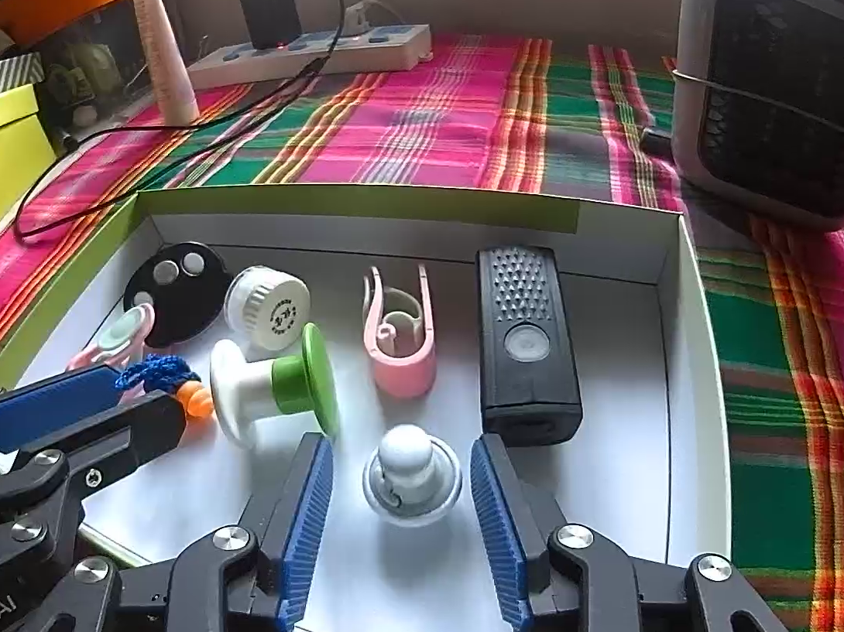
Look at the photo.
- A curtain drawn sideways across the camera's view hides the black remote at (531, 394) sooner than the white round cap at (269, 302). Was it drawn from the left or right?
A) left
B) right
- B
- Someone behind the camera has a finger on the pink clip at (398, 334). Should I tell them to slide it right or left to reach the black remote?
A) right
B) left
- A
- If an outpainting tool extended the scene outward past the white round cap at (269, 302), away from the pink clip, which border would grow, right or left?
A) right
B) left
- B
